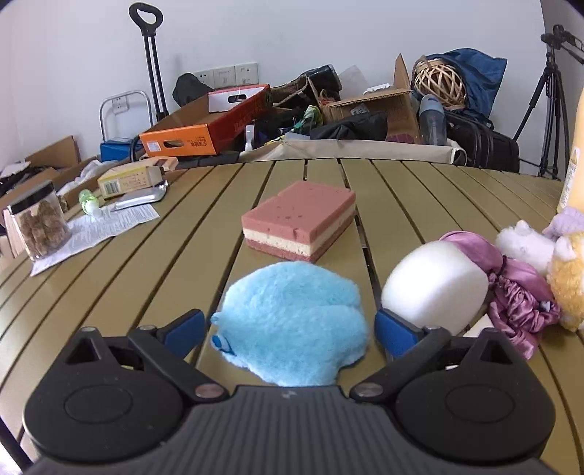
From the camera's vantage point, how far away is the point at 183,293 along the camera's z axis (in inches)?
8.14

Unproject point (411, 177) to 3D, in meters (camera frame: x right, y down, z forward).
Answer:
(0.193, -0.105, 0.397)

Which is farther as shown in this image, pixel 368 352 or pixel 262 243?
pixel 262 243

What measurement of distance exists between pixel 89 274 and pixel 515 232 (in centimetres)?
41.1

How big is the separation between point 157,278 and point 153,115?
40.24 inches

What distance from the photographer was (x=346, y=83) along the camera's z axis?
2.538 ft

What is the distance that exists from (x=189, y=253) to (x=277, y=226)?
0.323 feet

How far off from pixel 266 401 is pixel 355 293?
0.103m

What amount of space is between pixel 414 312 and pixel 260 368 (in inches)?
3.09

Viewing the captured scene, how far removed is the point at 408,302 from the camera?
0.118m

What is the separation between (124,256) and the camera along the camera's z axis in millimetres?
261

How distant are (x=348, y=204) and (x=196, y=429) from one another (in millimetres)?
241

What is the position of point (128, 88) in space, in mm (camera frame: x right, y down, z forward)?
(-710, -675, 896)

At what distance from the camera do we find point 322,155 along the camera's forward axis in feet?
1.677

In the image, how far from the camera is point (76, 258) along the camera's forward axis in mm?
263

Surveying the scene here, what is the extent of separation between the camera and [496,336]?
0.244 feet

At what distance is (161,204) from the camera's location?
37.3 cm

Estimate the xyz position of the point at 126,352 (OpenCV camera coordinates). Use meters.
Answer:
(-0.059, 0.039, 0.079)

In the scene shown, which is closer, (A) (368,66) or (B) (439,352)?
(B) (439,352)

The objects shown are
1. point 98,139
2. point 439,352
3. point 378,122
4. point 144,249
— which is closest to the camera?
point 439,352

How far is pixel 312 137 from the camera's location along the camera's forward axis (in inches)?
20.86

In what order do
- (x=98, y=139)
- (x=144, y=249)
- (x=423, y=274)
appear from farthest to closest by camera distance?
1. (x=98, y=139)
2. (x=144, y=249)
3. (x=423, y=274)
